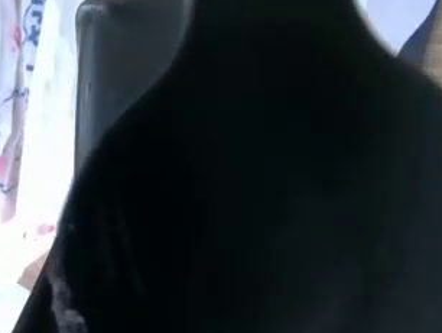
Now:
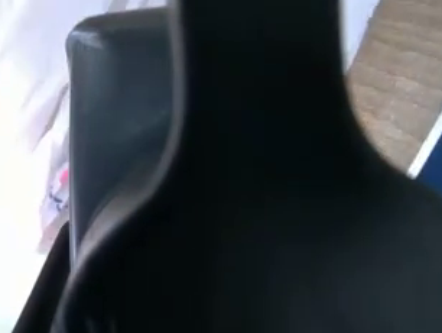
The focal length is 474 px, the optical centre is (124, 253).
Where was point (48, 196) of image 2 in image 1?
out of view
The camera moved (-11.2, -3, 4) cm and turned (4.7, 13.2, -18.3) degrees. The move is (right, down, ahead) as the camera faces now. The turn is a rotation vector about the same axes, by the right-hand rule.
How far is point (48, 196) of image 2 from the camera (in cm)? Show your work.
In image 1: out of view, so can't triangulate
Depth ≈ 30.0 cm
